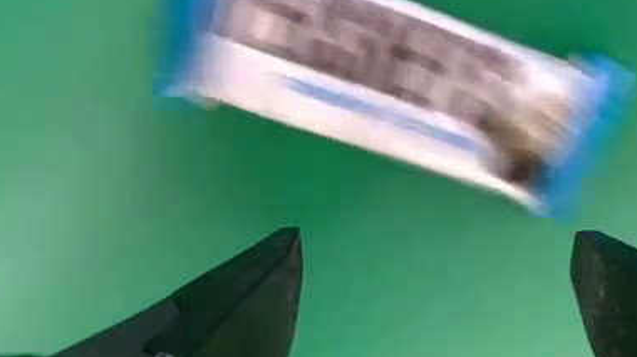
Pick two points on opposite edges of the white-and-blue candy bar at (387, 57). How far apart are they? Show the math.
Real size ≈ 2.7 cm
Opposite edges: (356, 144), (408, 1)
Size in pixels = √((408 - 356)² + (144 - 1)²) = 152 px
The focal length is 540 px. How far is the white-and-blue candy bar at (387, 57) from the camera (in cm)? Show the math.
Distance = focal length × real size / size in pixels = 540 × 2.7 / 152 = 9.6 cm
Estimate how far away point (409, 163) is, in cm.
11.1
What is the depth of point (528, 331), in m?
0.129
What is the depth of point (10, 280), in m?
0.117
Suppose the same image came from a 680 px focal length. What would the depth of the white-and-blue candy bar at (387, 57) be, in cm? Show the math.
Distance = focal length × real size / size in pixels = 680 × 2.7 / 152 = 12.1 cm
